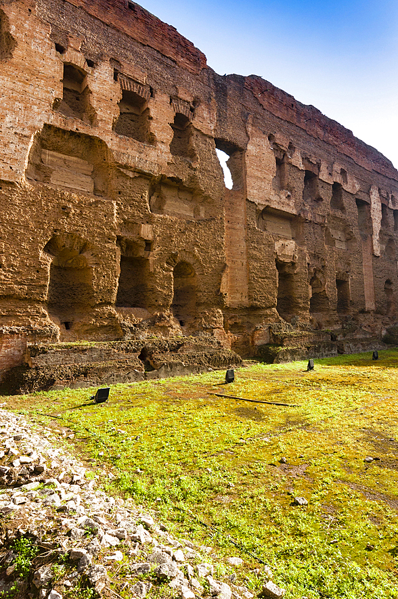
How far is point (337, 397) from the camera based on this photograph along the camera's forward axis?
18.5 feet

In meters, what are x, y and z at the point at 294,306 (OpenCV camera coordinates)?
(3.80, 0.25, 13.58)

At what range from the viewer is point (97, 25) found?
28.9ft

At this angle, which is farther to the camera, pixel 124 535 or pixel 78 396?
pixel 78 396

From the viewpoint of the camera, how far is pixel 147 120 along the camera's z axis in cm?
957

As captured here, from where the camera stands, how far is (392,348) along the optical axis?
14974 mm

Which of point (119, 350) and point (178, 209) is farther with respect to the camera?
point (178, 209)

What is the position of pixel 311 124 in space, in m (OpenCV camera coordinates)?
(5.14, -8.06, 15.42)

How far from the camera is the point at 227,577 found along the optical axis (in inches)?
67.0

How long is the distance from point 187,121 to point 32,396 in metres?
9.00

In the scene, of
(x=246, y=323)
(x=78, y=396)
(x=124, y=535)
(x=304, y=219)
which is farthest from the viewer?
(x=304, y=219)

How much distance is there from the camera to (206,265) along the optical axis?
10288mm

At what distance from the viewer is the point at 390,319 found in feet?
64.2

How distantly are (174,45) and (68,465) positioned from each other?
11894mm

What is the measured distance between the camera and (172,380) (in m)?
7.48

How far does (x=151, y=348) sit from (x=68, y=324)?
77.2 inches

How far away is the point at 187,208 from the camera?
34.3ft

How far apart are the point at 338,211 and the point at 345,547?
1732 centimetres

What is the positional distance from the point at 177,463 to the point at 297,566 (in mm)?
1463

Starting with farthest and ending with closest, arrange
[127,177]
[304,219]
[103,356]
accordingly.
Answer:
[304,219] > [127,177] > [103,356]

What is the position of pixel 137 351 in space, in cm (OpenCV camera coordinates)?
(-139, 117, 789)

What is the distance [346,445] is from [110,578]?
266 centimetres

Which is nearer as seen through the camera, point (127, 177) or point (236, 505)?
point (236, 505)
